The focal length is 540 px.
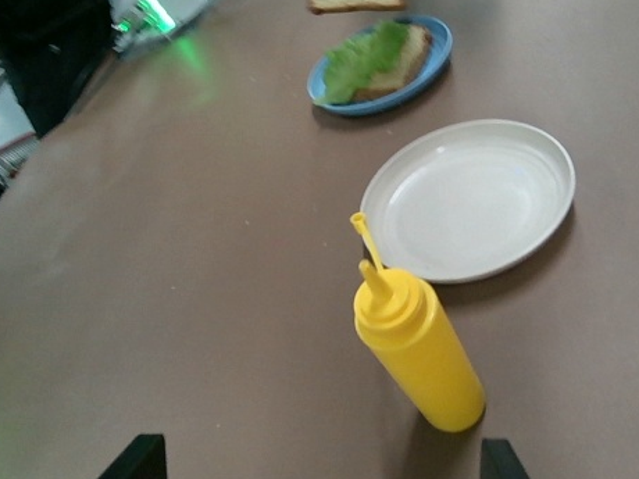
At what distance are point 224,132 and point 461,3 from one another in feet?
1.281

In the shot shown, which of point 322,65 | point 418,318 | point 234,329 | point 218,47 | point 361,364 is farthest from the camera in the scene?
point 218,47

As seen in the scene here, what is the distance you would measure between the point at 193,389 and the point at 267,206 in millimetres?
231

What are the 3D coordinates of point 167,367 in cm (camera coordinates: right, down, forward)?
(-14.8, 12.6, 53.6)

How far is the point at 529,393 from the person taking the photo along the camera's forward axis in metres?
0.363

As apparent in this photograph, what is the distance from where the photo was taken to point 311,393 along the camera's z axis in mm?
443

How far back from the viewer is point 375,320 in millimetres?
279

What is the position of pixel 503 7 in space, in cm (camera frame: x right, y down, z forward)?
(24.7, -31.2, 70.9)

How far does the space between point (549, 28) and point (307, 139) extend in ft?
1.071

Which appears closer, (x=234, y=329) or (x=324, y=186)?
(x=234, y=329)

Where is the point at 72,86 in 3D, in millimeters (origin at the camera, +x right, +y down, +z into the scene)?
(-552, -343, 1259)

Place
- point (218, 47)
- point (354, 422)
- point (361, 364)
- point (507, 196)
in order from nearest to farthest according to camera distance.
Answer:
point (354, 422)
point (361, 364)
point (507, 196)
point (218, 47)

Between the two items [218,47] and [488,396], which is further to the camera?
[218,47]

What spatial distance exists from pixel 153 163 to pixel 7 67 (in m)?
0.723

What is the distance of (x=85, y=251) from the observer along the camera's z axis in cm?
74.7

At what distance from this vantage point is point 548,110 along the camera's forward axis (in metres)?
0.544

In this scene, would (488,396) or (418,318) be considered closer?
(418,318)

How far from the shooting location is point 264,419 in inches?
17.58

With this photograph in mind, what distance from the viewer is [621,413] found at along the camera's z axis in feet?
1.074

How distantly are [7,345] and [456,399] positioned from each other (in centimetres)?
58.0

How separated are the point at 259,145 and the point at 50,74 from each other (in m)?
0.803

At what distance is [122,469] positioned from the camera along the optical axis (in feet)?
0.427

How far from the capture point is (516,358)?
15.12 inches
